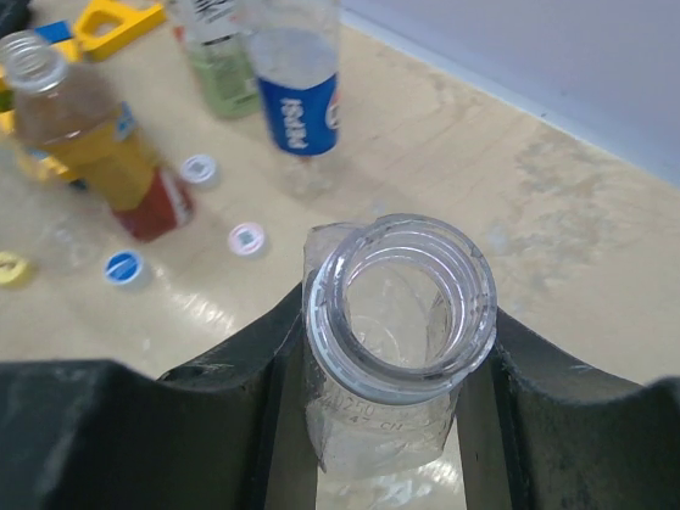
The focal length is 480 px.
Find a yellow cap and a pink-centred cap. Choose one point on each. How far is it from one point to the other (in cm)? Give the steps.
Yellow cap: pixel (10, 268), depth ≈ 37.3 cm
Pink-centred cap: pixel (247, 237), depth ≈ 39.9 cm
Offset across the image ≈ 18.2 cm
Depth offset = 39.9 - 37.3 = 2.6 cm
Straight-line distance = √(offset across the image² + depth offset²) = √(18.2² + 2.6²) = 18.4 cm
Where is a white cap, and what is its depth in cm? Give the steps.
Location: (199, 167)
Opposite edges: (180, 171), (217, 171)
Apparent size = 217 - 180 = 37 px
Actual size ≈ 3.2 cm
Distance from the camera = focal length × actual size / apparent size = 480 × 3.2 / 37 = 41.5 cm
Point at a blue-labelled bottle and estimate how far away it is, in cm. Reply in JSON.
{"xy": [297, 96], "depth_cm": 31.4}
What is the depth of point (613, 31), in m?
0.42
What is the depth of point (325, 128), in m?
0.35
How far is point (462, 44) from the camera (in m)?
0.52
